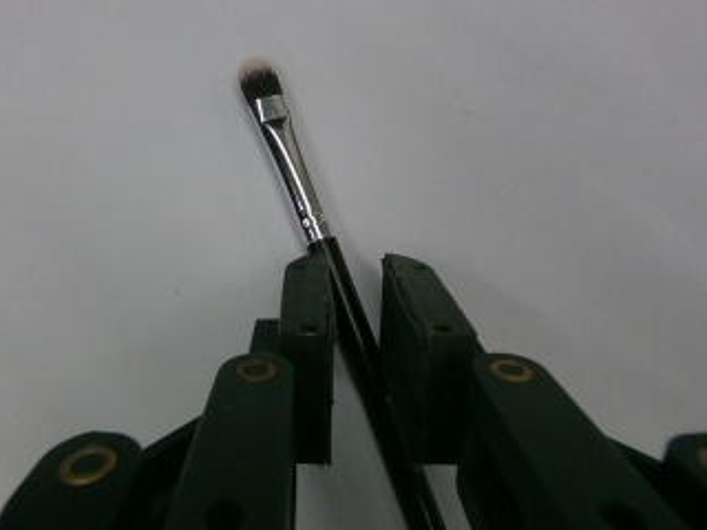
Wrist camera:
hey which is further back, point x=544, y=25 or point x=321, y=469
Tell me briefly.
Point x=544, y=25, by depth.

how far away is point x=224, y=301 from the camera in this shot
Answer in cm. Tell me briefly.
Depth: 11.2 cm.

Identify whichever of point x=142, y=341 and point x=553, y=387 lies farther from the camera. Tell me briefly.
Point x=142, y=341, I'd say.

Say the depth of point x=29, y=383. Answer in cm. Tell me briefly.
Approximately 10.4 cm.

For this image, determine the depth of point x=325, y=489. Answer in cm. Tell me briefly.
Roughly 10.4 cm.

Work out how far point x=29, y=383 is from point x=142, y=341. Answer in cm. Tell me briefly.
I'd say 2.7 cm.

